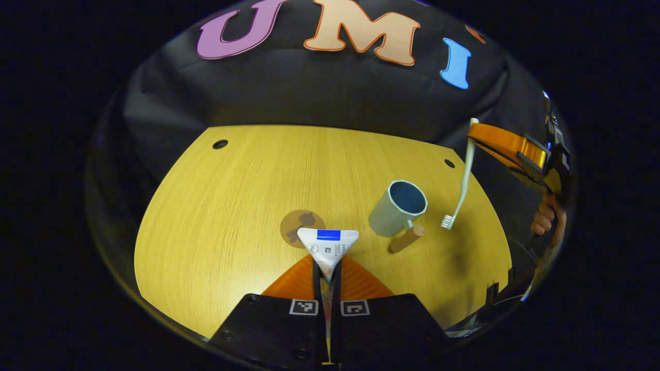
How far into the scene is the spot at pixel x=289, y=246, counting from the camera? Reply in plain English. Somewhere near 10.4 inches.
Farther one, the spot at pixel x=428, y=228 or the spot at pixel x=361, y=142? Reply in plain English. The spot at pixel x=361, y=142, it's more distant.
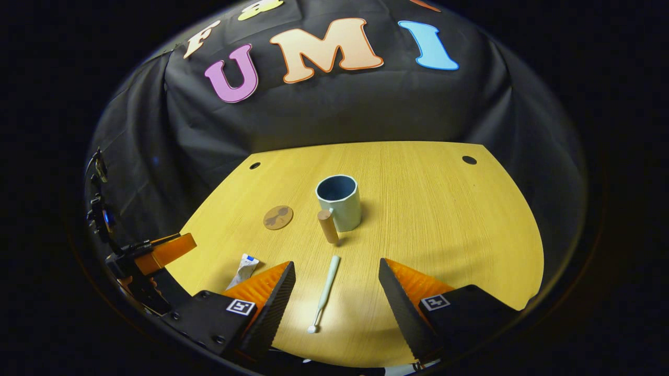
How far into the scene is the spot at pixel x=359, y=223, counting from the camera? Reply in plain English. Somewhere near 13.0 inches.
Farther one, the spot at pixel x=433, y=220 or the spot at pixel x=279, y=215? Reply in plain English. The spot at pixel x=279, y=215, it's more distant.
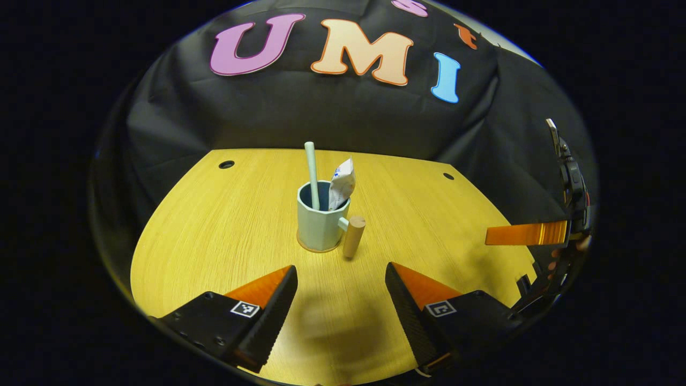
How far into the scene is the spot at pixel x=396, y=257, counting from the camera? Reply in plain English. Somewhere near 11.5 inches.
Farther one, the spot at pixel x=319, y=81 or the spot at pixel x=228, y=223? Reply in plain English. The spot at pixel x=319, y=81, it's more distant.
